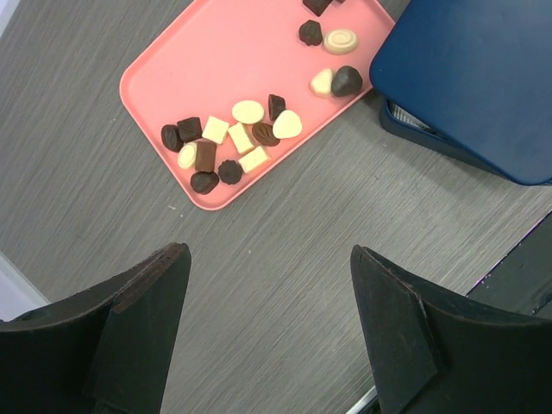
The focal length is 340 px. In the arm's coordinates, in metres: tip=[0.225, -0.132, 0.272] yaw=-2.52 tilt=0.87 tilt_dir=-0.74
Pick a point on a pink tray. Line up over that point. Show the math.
Pink tray: at (233, 60)
Spot straight below the gripper: (324, 218)
Offset right in the picture ≈ -0.109 m
Offset up in the picture ≈ 0.191 m
Picture right, in the arm's axes = (cos(yaw), sin(yaw)) = (cos(-2.52), sin(-2.52)) = (-0.813, -0.582)
Picture up, in the arm's axes = (-sin(yaw), cos(yaw)) = (0.582, -0.813)
Move = offset right * picture right + offset up * picture up = -0.109 * (-0.813, -0.582) + 0.191 * (0.582, -0.813) = (0.200, -0.092) m
Goal = tip + move = (0.225, -0.132) + (0.200, -0.092) = (0.425, -0.224) m
Length of the move = sqrt(0.200^2 + (-0.092)^2) = 0.220 m
Lined up before the move (within 0.02 m)? 0.220 >= 0.02, so no
